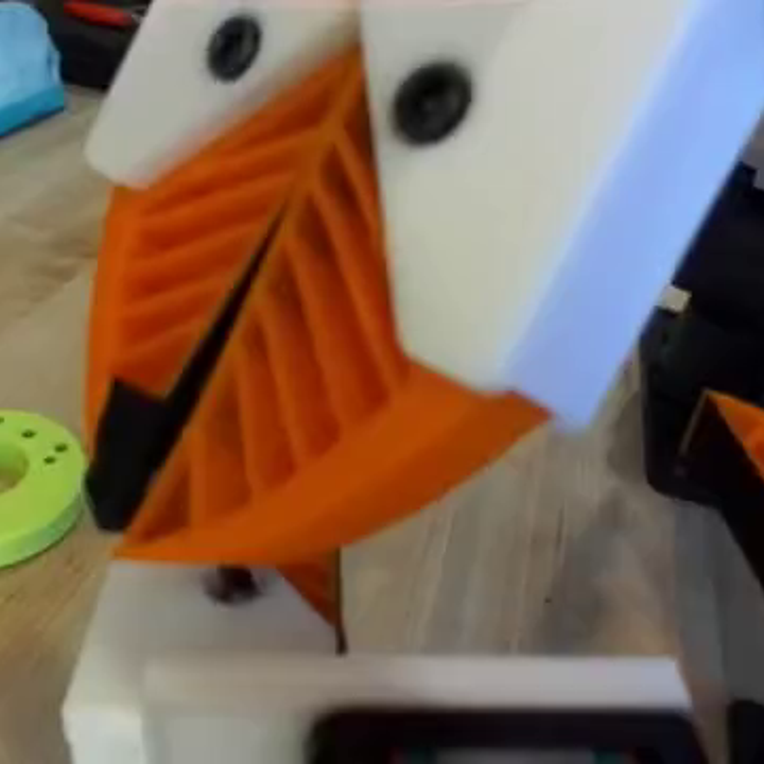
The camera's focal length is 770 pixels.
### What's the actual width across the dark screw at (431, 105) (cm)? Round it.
1

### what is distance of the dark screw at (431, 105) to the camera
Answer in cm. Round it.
10

